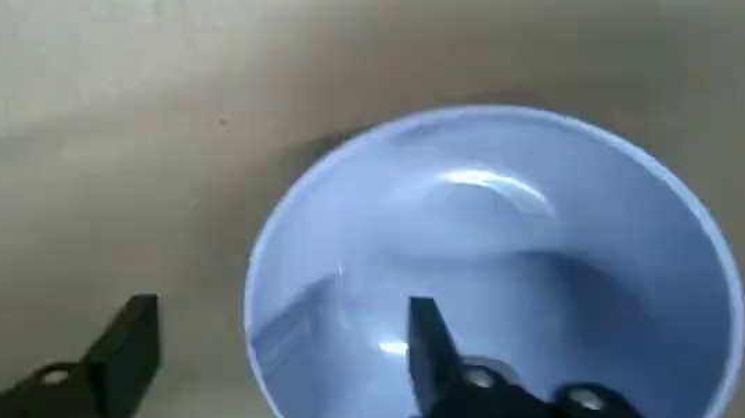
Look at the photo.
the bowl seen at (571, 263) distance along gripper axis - 0.03 m
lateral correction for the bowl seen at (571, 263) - Right
